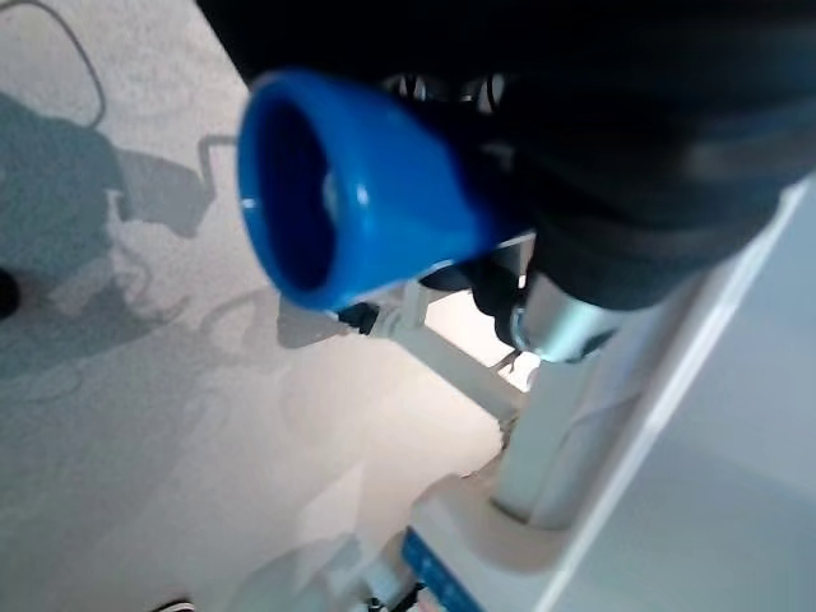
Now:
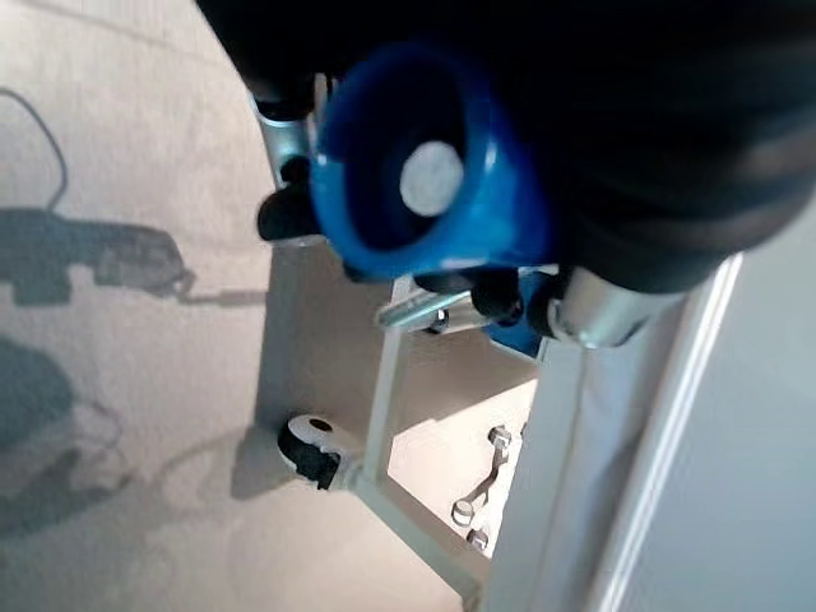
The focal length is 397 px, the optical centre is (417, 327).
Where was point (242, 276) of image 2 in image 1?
hidden
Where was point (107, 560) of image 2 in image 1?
[173, 392]
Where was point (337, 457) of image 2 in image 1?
[376, 307]
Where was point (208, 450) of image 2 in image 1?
[253, 301]
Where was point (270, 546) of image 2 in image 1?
[318, 392]
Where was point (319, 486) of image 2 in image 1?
[360, 332]
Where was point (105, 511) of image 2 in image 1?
[163, 347]
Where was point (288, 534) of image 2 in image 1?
[333, 384]
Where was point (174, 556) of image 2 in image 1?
[232, 393]
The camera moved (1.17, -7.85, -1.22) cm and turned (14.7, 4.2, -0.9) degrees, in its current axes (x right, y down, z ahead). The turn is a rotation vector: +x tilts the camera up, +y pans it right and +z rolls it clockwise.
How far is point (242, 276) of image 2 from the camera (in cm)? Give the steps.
In image 1: hidden, so can't triangulate
Depth by eye ~ 54.1 cm
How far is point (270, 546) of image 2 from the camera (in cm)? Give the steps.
In image 1: (318, 392)
Lens distortion: small
With the camera's turn undone = (318, 392) rotated by (-14.7, -4.2, 0.9) degrees = (275, 505)
Disparity in y = 505 - 546 = -41 px
Pixels from centre = 505 - 327 = 178 px
Depth = (focal length * move down - pixels from centre * move ahead) / disparity = (397 * (-7.85) - 178 * (-1.22)) / (-41) = (-3116.45 - (-217.16)) / (-41) = -2899.29 / (-41) = 70.7 cm
